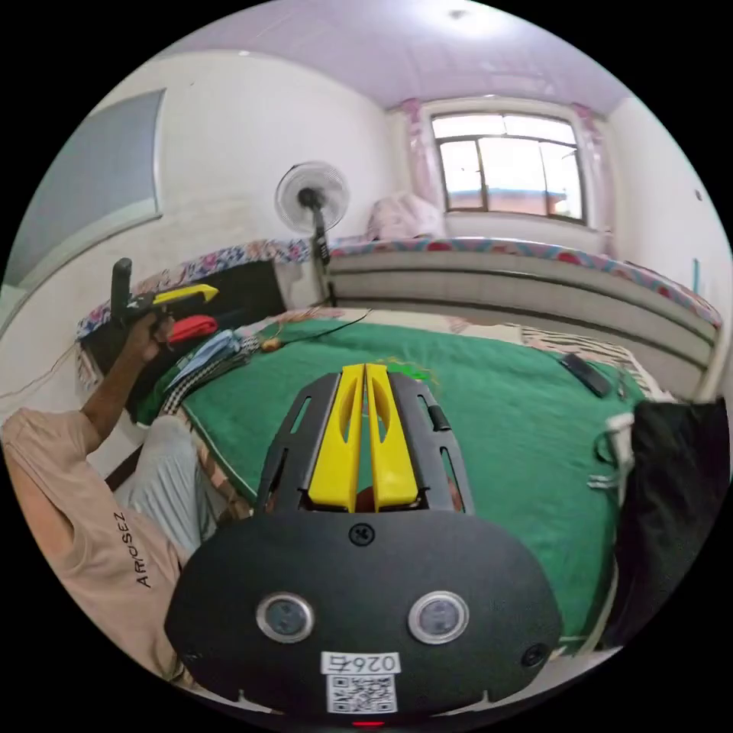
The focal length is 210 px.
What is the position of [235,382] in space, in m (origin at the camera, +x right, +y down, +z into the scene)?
(-0.471, 0.036, 0.669)

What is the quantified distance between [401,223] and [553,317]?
1.804 m

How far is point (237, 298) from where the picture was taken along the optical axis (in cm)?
115.1

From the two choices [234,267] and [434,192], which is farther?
[434,192]

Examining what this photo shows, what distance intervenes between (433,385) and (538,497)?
34.4 centimetres

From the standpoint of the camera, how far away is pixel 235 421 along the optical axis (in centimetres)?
49.3

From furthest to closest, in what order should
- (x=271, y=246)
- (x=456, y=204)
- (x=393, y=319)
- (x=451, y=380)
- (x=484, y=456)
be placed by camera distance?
(x=456, y=204) > (x=271, y=246) > (x=393, y=319) > (x=451, y=380) > (x=484, y=456)

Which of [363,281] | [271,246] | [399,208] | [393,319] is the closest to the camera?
[393,319]

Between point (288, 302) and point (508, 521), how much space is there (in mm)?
1748

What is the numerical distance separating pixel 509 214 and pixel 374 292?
262.7 cm

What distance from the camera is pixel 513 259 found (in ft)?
3.174

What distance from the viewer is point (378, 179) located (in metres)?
2.195

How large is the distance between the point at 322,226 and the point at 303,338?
0.834m

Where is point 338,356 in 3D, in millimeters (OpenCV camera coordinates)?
(-106, -52, 729)

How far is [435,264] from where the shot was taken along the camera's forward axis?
4.070 ft

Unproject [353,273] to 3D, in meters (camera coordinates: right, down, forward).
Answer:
(-0.123, -0.767, 1.580)

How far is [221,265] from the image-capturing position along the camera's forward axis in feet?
3.298

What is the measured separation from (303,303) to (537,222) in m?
3.289

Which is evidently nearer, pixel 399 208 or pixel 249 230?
pixel 249 230

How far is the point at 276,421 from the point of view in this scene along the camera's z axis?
48.3 cm

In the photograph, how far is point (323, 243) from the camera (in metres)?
1.266

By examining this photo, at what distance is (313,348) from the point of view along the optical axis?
819 mm

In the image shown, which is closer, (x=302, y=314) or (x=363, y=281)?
(x=302, y=314)
